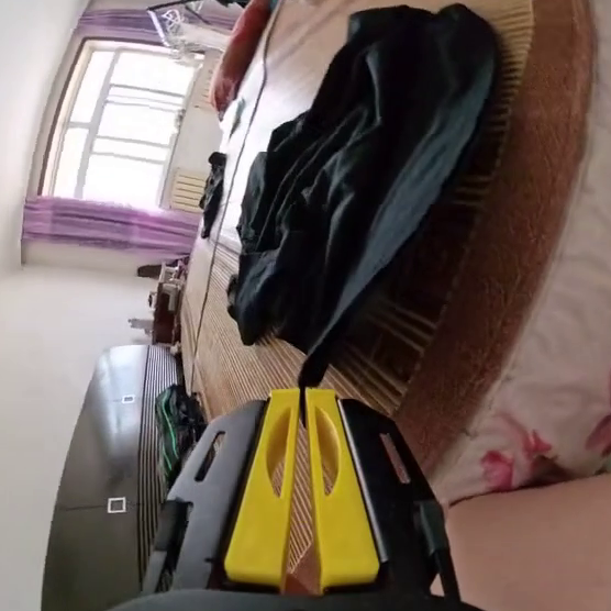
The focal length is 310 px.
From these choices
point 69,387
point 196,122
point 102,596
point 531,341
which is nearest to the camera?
point 531,341

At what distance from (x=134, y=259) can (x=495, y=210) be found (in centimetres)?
501.0

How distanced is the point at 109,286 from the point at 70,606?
4015 millimetres

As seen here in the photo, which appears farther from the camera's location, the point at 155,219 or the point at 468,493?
the point at 155,219

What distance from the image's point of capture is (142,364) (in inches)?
81.37

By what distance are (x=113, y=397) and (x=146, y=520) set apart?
0.95 metres

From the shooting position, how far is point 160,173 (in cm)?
434.5

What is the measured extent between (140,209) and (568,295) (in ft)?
16.29

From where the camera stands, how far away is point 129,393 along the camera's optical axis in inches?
66.67

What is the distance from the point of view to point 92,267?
415.9 centimetres

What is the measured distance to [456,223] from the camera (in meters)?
0.24

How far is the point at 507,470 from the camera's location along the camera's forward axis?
18.2cm

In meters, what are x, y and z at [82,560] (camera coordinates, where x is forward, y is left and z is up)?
(0.656, 0.811, -0.840)

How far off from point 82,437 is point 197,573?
5.824 ft

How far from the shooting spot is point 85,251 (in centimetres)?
404.8

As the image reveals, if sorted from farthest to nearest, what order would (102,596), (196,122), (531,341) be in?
(196,122) > (102,596) > (531,341)

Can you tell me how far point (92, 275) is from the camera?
402.6cm

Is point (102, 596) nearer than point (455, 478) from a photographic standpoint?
No

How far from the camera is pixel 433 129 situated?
0.22 m

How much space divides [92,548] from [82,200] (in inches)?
182.58

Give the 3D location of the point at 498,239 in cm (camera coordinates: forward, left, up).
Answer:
(20.0, -13.5, 5.4)

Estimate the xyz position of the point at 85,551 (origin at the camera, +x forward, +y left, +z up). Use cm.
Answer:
(69.9, 82.4, -83.0)

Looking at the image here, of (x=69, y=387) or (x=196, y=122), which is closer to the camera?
(x=69, y=387)
